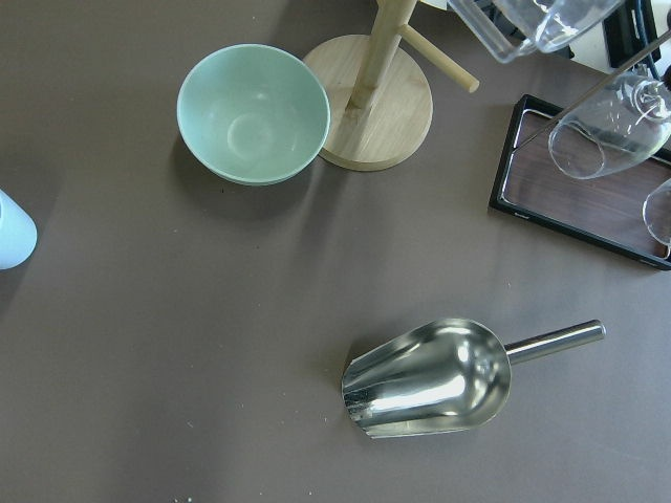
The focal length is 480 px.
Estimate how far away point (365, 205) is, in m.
0.487
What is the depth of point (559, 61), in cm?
56.1
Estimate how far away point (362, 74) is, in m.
0.444
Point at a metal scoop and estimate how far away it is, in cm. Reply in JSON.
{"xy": [438, 377], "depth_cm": 43.6}
